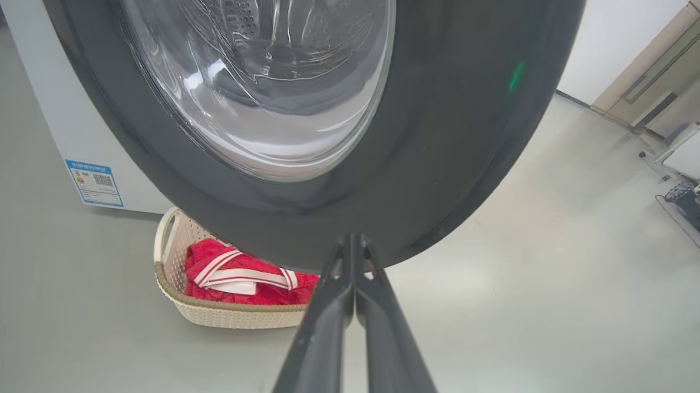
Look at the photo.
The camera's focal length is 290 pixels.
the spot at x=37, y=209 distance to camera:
445 mm
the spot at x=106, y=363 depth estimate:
368 mm
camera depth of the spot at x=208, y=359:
434 mm
